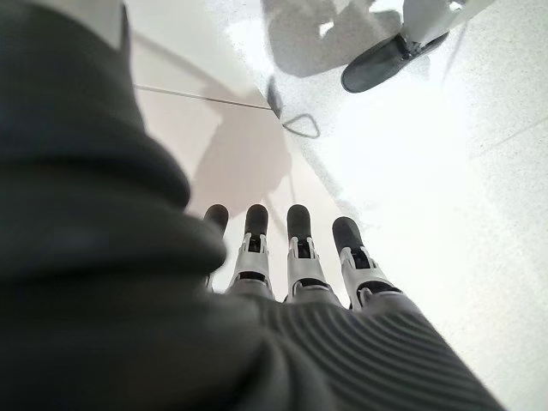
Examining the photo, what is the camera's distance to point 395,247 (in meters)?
0.58

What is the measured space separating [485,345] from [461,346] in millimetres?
46

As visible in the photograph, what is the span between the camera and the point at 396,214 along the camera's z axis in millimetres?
558

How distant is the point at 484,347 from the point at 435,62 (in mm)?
606

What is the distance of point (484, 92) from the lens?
453mm

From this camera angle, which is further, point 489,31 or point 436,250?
point 436,250

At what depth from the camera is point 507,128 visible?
0.46m

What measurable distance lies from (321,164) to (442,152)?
0.22m

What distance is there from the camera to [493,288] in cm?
56.1

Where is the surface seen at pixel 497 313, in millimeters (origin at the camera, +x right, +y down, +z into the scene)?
(474, 230, 572)

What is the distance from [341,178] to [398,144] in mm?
121

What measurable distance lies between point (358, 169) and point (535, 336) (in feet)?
1.71

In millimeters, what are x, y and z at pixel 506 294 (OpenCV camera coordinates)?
(479, 185, 558)

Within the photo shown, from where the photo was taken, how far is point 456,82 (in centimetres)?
45.9

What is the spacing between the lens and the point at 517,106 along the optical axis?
0.45 metres

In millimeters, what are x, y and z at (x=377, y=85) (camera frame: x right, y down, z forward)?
(193, -224, 498)

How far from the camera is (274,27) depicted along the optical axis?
0.52 meters

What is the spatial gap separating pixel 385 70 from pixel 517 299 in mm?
534

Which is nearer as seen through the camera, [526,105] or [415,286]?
[526,105]

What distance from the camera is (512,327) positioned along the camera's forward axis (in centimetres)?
57.1

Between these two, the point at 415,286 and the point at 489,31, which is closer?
the point at 489,31
